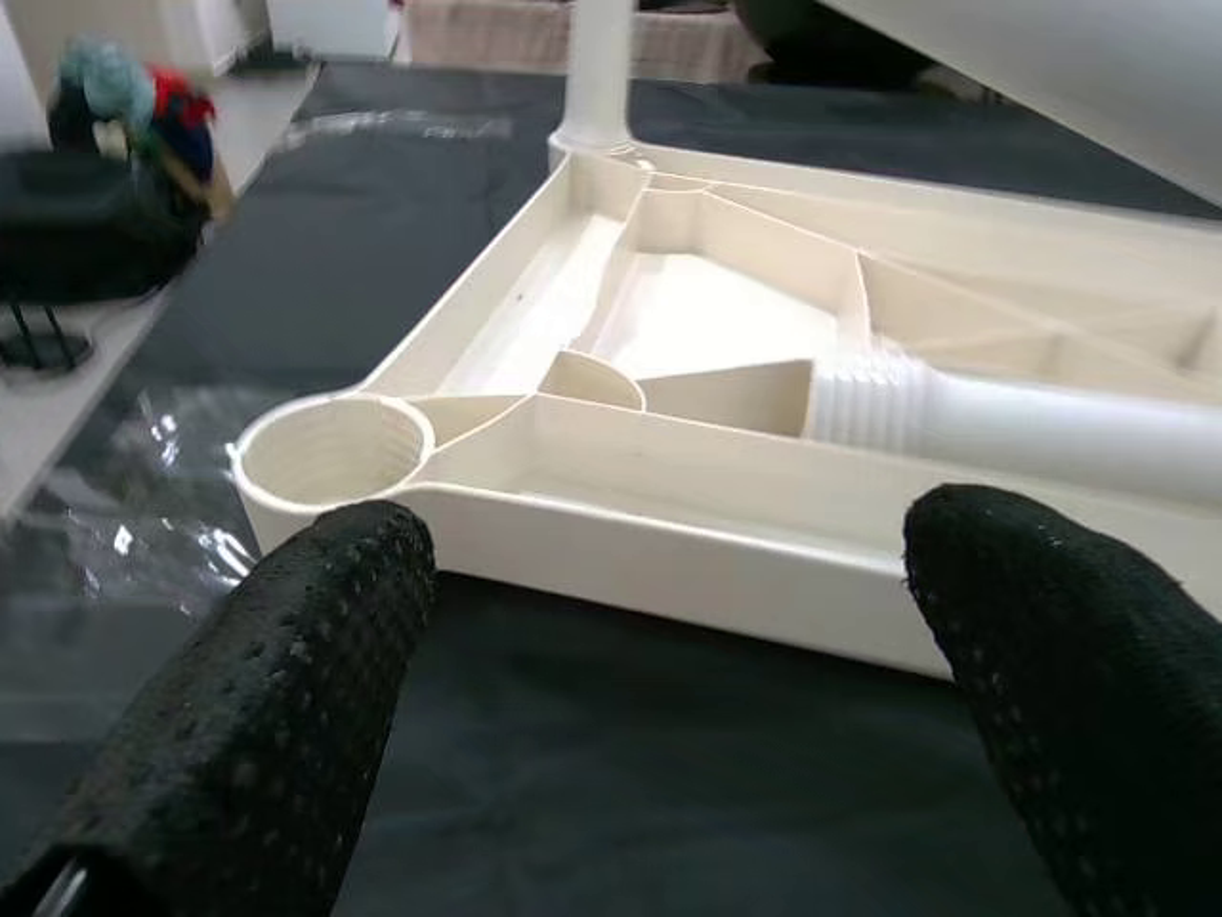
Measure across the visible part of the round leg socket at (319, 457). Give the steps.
Physical size ≈ 4.7 cm
Opposite edges: (241, 489), (423, 415)
Apparent size = √((423 − 241)² + (489 − 415)²) = 196 px
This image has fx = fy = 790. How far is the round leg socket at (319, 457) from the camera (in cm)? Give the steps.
Depth = focal length × physical size / apparent size = 790 × 4.7 / 196 = 18.9 cm
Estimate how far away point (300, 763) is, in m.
0.06
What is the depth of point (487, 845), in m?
0.16
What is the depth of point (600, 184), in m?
0.42
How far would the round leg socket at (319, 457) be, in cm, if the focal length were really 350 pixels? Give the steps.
Depth = focal length × physical size / apparent size = 350 × 4.7 / 196 = 8.4 cm
